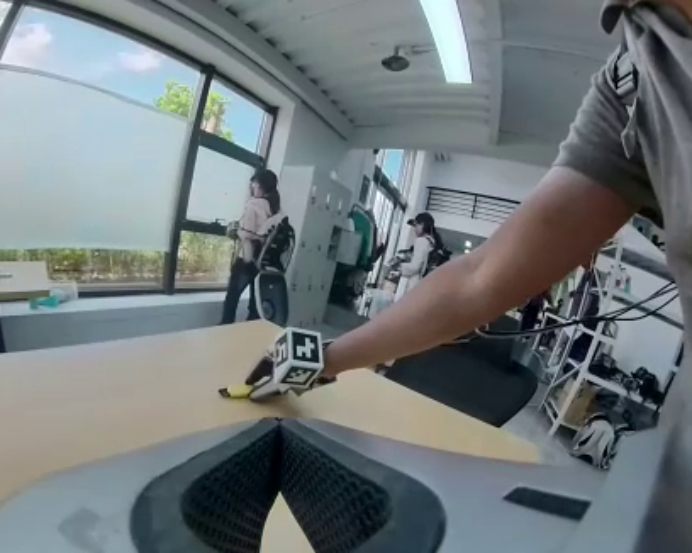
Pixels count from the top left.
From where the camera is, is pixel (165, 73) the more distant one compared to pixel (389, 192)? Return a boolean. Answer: False
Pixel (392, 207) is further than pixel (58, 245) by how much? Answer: Estimated 385 centimetres.
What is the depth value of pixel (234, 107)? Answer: It's about 239 centimetres away.
